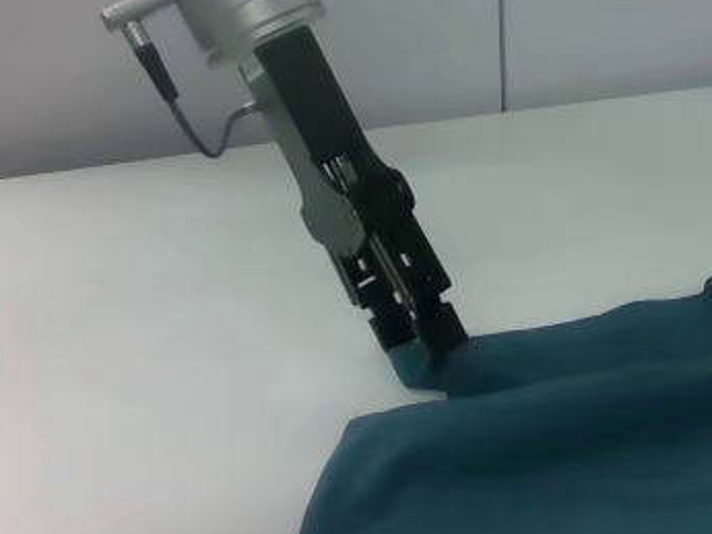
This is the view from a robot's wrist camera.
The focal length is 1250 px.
<question>Does the camera see pixel x=424, y=184 at a greater distance than pixel x=69, y=304?</question>
<answer>yes</answer>
<question>Does the camera see pixel x=215, y=112 at a greater distance than pixel x=195, y=279?</question>
<answer>yes</answer>
<question>Does the camera see pixel x=706, y=151 at a greater distance than pixel x=81, y=398?</question>
<answer>yes</answer>
